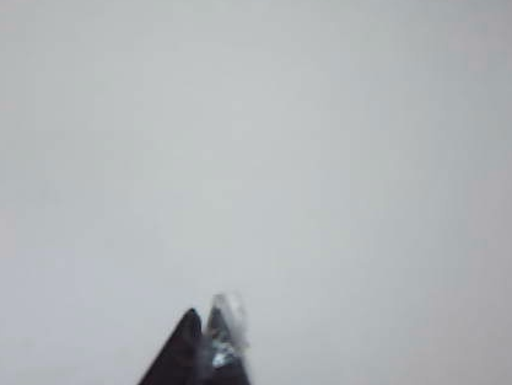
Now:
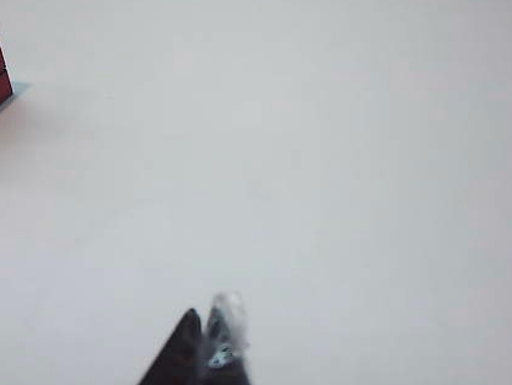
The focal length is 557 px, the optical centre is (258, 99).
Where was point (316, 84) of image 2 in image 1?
[117, 76]
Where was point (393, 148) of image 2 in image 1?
[193, 132]
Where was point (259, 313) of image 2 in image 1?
[48, 317]
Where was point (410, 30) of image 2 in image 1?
[213, 16]
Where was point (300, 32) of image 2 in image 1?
[102, 24]
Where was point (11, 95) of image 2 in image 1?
out of view
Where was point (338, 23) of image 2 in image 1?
[142, 13]
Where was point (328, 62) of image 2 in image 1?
[131, 52]
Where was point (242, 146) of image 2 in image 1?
[34, 148]
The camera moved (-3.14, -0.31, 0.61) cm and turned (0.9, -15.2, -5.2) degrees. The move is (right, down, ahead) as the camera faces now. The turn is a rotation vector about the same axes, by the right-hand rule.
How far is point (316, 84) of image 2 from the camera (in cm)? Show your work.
Match in image 1: (117, 76)
Lens distortion: small
With the camera's turn undone = (117, 76) rotated by (-0.9, 15.2, 5.2) degrees = (270, 80)
Parallax in x = 270 - 316 = -46 px
Pixels from centre = 270 - 258 = 12 px
Depth = (focal length · move right - pixels from centre · move ahead) / parallax = (557 · (-3.14) - 12 · 0.61) / (-46) = (-1748.98 - 7.32) / (-46) = -1756.3 / (-46) = 38.2 cm
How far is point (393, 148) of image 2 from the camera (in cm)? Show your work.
Match in image 1: (193, 132)
Lens distortion: small
With the camera's turn undone = (193, 132) rotated by (-0.9, 15.2, 5.2) degrees = (338, 142)
Parallax in x = 338 - 393 = -55 px
Pixels from centre = 338 - 258 = 80 px
Depth = (focal length · move right - pixels from centre · move ahead) / parallax = (557 · (-3.14) - 80 · 0.61) / (-55) = (-1748.98 - 48.8) / (-55) = -1797.78 / (-55) = 32.7 cm
